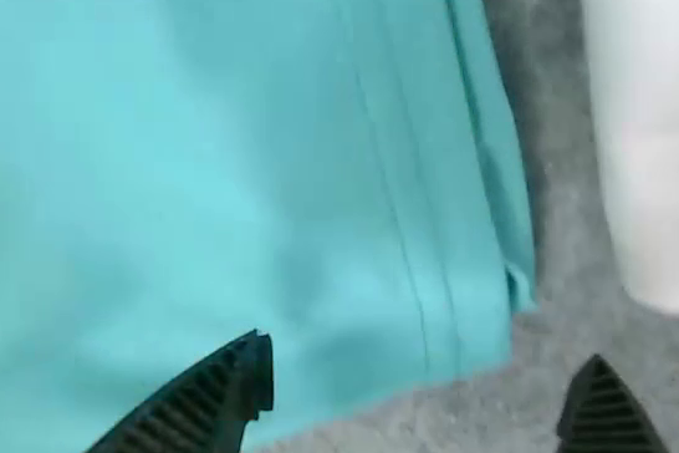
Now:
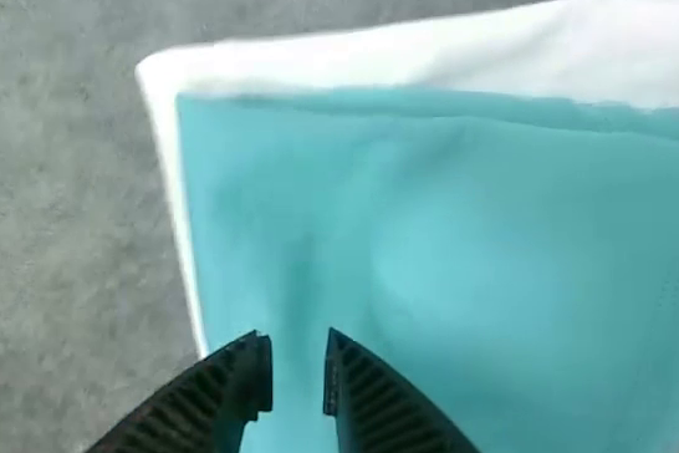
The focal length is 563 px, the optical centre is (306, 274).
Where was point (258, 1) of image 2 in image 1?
out of view
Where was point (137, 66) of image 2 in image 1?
out of view
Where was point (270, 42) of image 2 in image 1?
out of view
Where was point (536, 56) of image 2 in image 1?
out of view
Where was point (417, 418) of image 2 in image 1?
on the gripper
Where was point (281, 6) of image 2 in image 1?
out of view
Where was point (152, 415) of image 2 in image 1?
on the gripper
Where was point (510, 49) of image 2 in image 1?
out of view
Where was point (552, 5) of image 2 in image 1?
out of view
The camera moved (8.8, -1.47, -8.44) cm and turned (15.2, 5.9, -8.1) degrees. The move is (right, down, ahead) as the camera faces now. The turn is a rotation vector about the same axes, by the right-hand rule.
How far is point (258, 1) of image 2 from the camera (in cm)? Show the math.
Match in image 1: out of view, so can't triangulate
Estimated depth ≈ 19.0 cm
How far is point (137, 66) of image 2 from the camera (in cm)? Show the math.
Match in image 1: out of view, so can't triangulate
Estimated depth ≈ 19.5 cm
